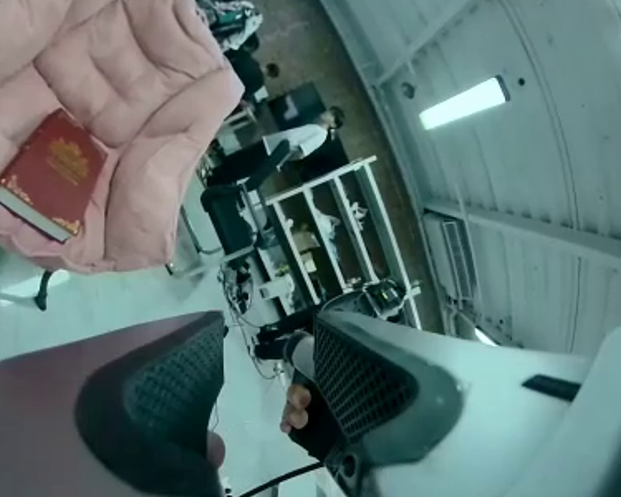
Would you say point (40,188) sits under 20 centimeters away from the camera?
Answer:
No
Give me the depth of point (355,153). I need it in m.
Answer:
Around 3.290 meters
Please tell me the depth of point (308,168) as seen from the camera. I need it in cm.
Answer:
Around 293.8 centimeters
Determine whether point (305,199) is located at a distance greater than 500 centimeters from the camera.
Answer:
No
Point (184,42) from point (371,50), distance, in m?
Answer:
Around 3.521 meters
